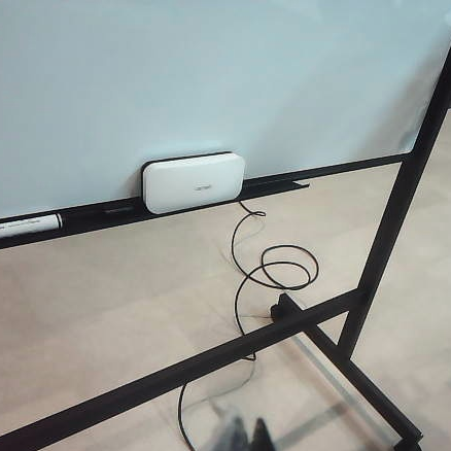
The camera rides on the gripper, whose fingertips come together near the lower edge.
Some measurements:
For this image, determine the depth of the whiteboard @ (78, 92).
0.449 metres
On which side, left or right, of the fingers is the whiteboard @ (78, 92)?
Left
